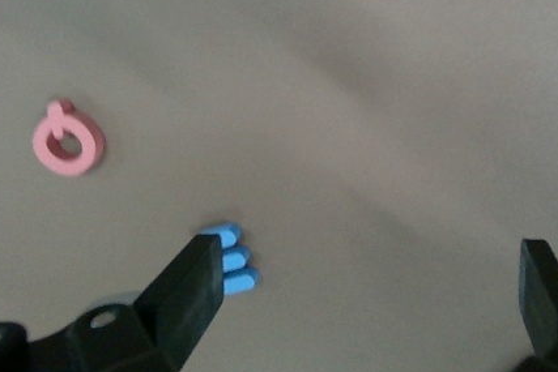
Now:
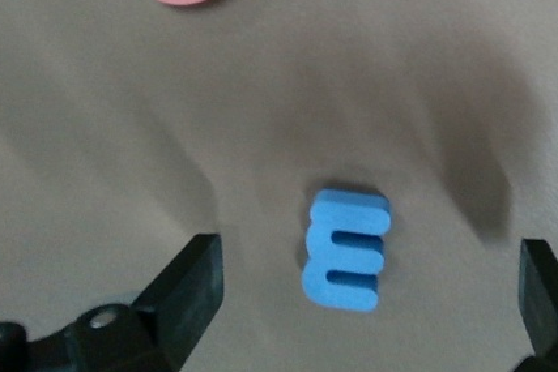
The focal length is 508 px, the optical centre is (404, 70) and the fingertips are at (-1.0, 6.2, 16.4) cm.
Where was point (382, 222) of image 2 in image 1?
[230, 237]
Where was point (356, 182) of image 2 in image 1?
[214, 220]
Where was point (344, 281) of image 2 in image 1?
[230, 276]
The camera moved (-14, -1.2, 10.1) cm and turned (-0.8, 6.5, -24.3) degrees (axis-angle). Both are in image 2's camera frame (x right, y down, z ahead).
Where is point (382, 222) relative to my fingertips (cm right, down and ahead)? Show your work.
Match in image 1: (230, 237)
Lens distortion: small
Without the rotation = (230, 237) rotated by (0.8, -6.5, 24.3) degrees = (109, 135)
Shift in x = 109 - 382 = -273 px
Pixels from centre = 109 - 404 = -295 px
Depth = (focal length × move right - pixels from centre × move ahead) / shift = (508 × (-14) - (-295) × 10.1) / (-273) = (-7112 - (-2979.5)) / (-273) = -4132.5 / (-273) = 15.1 cm
Right of the camera = (x - centre x) × depth / focal length = (382 - 404) × 15.1 / 508 = -0.7 cm
Down from the camera = (y - centre y) × depth / focal length = (222 - 70) × 15.1 / 508 = 4.5 cm
From the fingertips = (right, down, depth) - fingertips = (-0.7, 4.5, 15.1) - (-1.0, 6.2, 16.4) = (0.3, -1.7, -1.3) cm
Between the fingers? maybe
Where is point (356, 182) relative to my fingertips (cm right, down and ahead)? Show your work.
Match in image 1: (214, 220)
Lens distortion: small
Without the rotation = (214, 220) rotated by (0.8, -6.5, 24.3) degrees = (100, 112)
Shift in x = 100 - 356 = -256 px
Pixels from centre = 100 - 404 = -304 px
Depth = (focal length × move right - pixels from centre × move ahead) / shift = (508 × (-14) - (-304) × 10.1) / (-256) = (-7112 - (-3070.4)) / (-256) = -4041.6 / (-256) = 15.8 cm
Right of the camera = (x - centre x) × depth / focal length = (356 - 404) × 15.8 / 508 = -1.5 cm
Down from the camera = (y - centre y) × depth / focal length = (182 - 70) × 15.8 / 508 = 3.5 cm
From the fingertips = (right, down, depth) - fingertips = (-1.5, 3.5, 15.8) - (-1.0, 6.2, 16.4) = (-0.5, -2.7, -0.6) cm
Between the fingers? no
